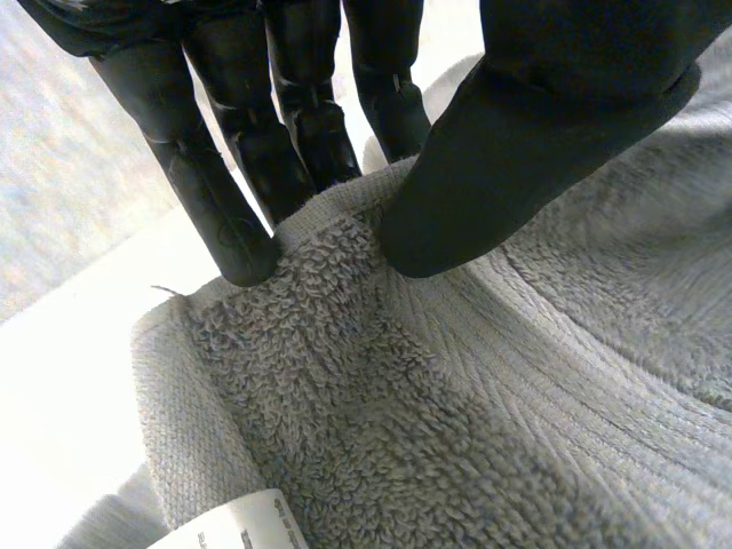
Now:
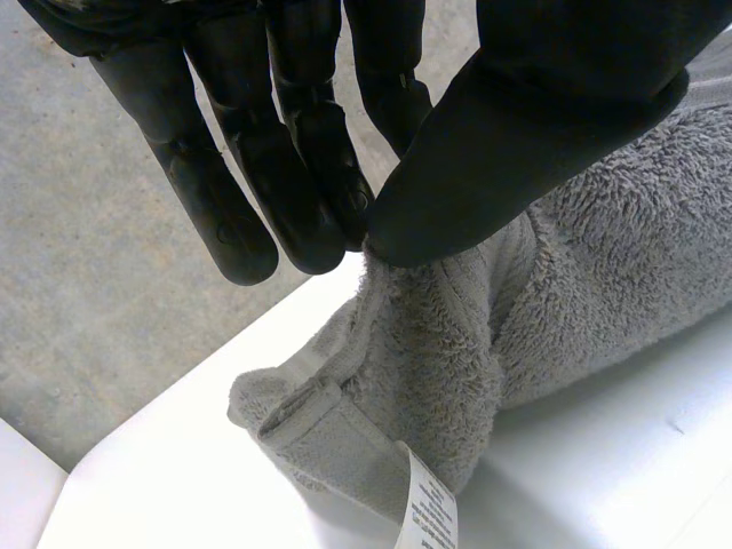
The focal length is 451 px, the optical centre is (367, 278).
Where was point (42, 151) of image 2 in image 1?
out of view
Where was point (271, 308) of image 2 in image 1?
[62, 286]
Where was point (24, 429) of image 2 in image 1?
out of view
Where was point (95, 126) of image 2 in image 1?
out of view
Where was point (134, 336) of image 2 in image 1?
out of view
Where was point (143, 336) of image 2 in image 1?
out of view
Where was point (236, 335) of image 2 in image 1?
[9, 321]
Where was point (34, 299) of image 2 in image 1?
out of view
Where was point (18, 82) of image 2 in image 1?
out of view
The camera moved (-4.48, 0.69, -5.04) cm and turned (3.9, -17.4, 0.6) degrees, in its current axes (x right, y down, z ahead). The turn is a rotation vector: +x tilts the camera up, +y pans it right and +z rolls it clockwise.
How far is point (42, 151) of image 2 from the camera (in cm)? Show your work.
Match in image 1: out of view, so can't triangulate
Depth by eye: about 51.3 cm
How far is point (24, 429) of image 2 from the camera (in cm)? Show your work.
Match in image 1: out of view, so can't triangulate
Depth by eye: about 54.6 cm
